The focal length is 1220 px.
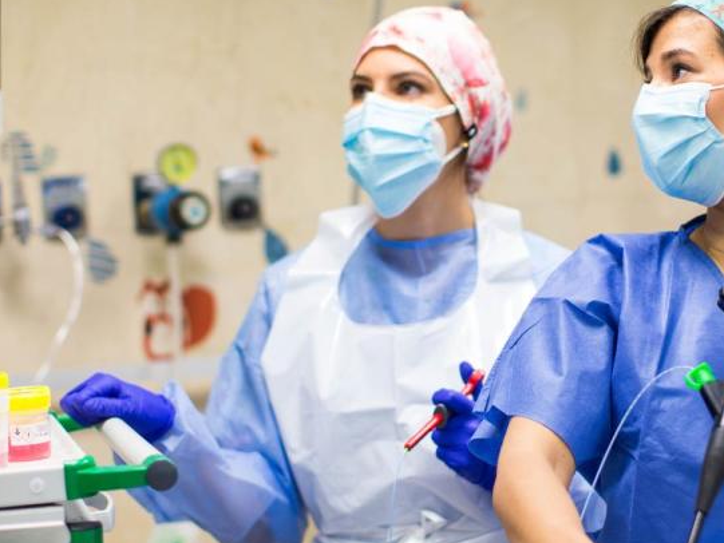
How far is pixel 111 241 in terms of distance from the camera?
8.81ft

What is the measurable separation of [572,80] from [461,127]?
1046mm

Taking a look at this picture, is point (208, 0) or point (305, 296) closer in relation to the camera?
point (305, 296)

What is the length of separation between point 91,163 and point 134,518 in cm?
78

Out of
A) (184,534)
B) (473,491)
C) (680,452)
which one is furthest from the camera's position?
(184,534)

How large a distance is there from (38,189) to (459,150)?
41.7 inches

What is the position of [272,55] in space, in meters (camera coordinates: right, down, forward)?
(-0.20, -0.49, 2.78)

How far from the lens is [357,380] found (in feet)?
6.07

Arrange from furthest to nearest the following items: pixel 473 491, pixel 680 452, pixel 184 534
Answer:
pixel 184 534 → pixel 473 491 → pixel 680 452

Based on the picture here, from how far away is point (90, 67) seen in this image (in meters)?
2.68

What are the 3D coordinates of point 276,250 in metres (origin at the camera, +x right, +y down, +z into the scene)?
(-0.19, -0.05, 2.79)

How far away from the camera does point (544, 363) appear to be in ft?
4.79

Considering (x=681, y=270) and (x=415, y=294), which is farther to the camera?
(x=415, y=294)

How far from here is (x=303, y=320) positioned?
1.92m

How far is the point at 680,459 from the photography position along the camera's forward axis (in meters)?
1.39

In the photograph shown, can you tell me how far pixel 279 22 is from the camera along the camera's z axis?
9.11 ft

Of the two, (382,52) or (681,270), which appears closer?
(681,270)

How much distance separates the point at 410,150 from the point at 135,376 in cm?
105

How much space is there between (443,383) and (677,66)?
23.4 inches

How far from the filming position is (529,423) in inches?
56.0

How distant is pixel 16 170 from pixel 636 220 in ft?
4.81

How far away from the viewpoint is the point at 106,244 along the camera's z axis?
8.80ft

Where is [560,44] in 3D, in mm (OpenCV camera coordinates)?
(483, -555, 2953)
